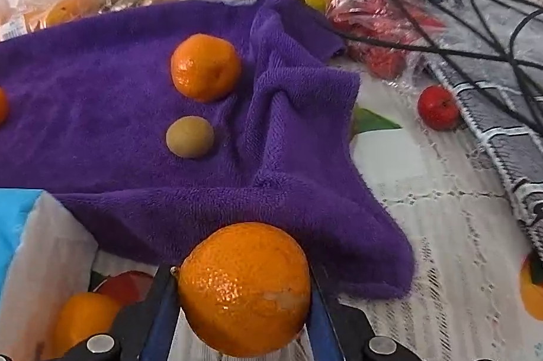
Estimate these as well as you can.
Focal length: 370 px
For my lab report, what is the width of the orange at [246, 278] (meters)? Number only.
0.039
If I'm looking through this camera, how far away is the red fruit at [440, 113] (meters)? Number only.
0.194
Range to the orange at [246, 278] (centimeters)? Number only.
10.1
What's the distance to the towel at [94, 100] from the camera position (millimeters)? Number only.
255
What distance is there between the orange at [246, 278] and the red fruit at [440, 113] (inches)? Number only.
6.5
